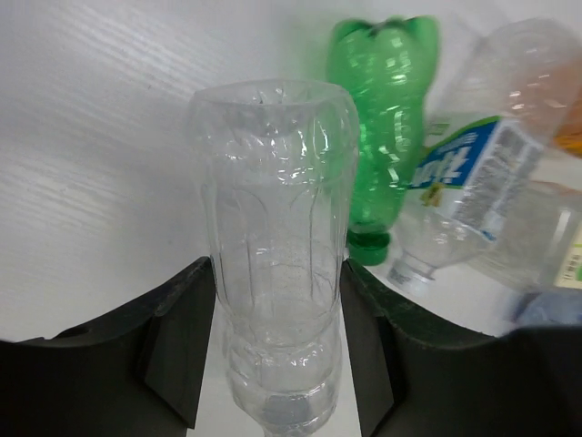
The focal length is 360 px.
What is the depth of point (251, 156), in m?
0.145
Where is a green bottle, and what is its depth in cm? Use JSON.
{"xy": [377, 119], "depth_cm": 19.6}
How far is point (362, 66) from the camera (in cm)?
18.1
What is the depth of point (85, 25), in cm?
18.3
